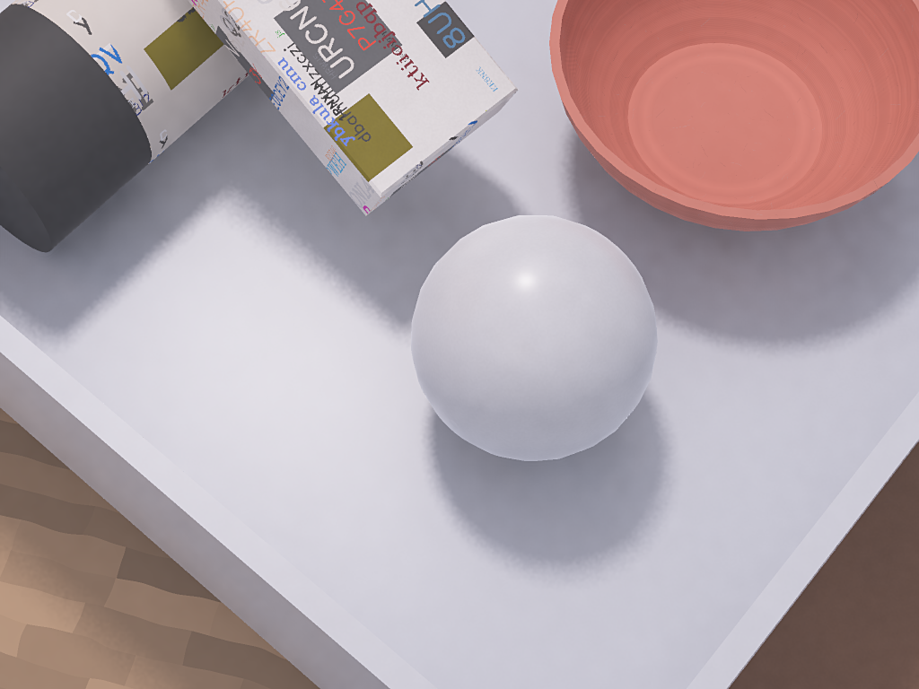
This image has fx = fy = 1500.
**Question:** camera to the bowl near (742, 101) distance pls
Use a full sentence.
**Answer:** In this image, the depth of the bowl near (742, 101) is roughly 47.9 centimetres.

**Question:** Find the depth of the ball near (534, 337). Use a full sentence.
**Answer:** Along the camera's viewing axis, the ball near (534, 337) is 37.4 centimetres out.

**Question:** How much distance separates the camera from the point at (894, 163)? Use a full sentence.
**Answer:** The distance between the lens and the point at (894, 163) is 42.5 centimetres.

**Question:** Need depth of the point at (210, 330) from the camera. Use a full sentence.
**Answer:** Along the camera's viewing axis, the point at (210, 330) is 44.4 centimetres out.

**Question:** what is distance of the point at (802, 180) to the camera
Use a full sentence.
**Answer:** The camera is separated from the point at (802, 180) by 46.4 centimetres.

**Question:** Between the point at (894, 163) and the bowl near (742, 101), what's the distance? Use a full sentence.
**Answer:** Taking depth into account, the point at (894, 163) and the bowl near (742, 101) are 6.8 centimetres apart.

